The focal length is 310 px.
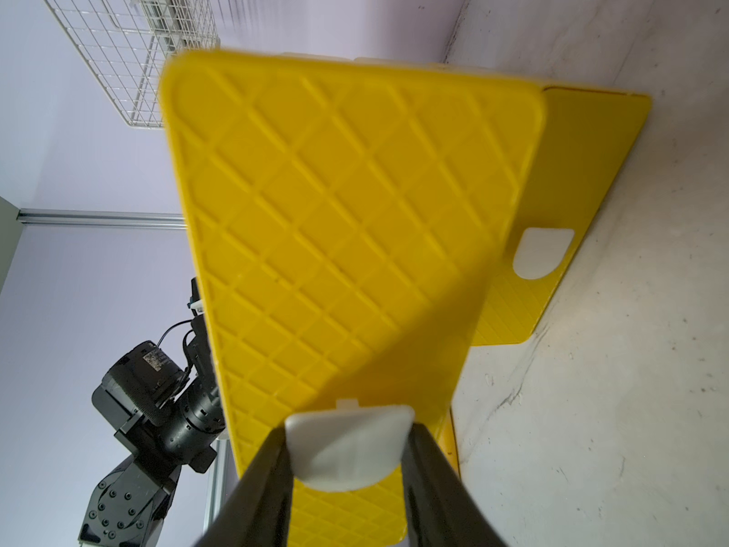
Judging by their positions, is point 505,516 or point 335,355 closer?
point 335,355

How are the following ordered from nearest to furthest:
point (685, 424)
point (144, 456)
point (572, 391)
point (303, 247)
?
point (303, 247) < point (685, 424) < point (572, 391) < point (144, 456)

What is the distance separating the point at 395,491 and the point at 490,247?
0.315 feet

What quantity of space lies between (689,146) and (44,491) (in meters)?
1.062

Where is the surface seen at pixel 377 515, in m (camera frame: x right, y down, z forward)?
(0.005, 0.092, 0.128)

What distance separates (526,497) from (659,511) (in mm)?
126

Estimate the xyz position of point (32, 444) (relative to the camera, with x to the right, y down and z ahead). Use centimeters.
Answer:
(-71.8, 34.5, 62.1)

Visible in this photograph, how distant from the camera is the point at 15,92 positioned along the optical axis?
1.523 feet

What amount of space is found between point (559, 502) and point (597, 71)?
300mm

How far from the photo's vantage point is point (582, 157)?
189 mm

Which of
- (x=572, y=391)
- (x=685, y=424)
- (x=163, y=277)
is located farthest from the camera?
(x=163, y=277)

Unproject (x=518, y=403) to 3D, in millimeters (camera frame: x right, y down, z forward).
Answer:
(145, 114, 303)

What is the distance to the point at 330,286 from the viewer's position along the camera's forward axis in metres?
0.072

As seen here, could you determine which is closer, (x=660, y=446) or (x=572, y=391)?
(x=660, y=446)

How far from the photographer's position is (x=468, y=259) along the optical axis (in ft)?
0.243

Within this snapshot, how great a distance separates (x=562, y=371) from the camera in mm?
252

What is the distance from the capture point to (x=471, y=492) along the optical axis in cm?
38.9

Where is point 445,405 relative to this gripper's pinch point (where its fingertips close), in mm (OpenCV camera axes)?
(32, -9, 6)

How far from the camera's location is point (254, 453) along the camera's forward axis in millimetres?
95

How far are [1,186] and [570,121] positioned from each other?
1077 millimetres

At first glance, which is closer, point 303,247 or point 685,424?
point 303,247

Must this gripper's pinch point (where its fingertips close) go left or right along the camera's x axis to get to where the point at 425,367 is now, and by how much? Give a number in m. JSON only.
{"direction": "right", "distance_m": 0.023}

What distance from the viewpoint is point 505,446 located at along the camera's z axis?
323mm

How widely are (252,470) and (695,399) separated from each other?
0.219 metres

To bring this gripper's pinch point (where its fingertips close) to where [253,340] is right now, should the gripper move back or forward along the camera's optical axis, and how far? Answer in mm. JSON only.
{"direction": "back", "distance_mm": 19}

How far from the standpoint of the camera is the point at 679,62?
0.567 ft

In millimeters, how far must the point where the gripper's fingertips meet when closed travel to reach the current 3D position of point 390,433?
16
